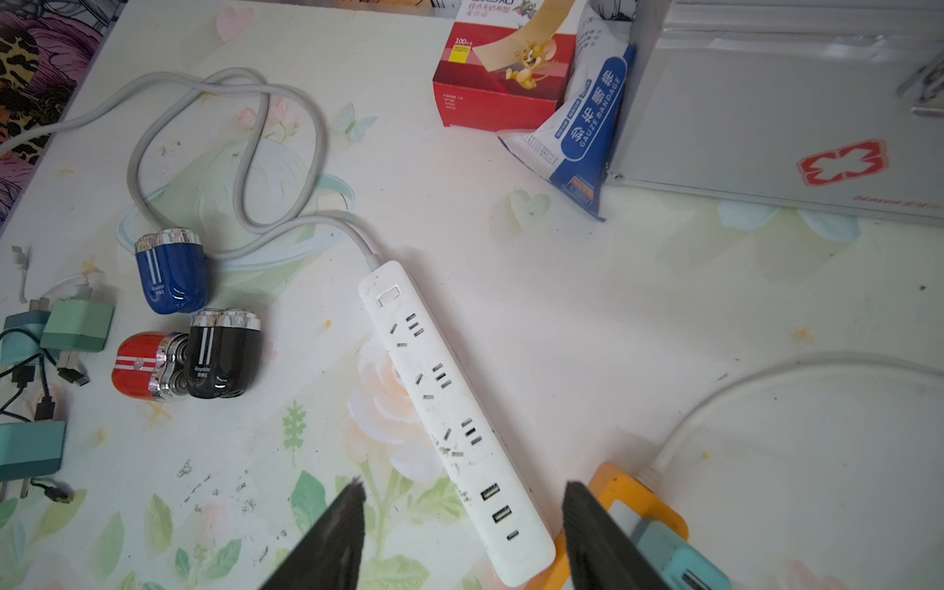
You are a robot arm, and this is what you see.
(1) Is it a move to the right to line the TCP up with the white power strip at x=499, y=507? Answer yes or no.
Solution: Yes
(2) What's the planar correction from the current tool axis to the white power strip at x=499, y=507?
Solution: It's 22 millimeters right and 115 millimeters down.
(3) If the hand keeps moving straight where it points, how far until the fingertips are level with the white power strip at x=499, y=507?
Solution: About 76 millimeters along the axis.
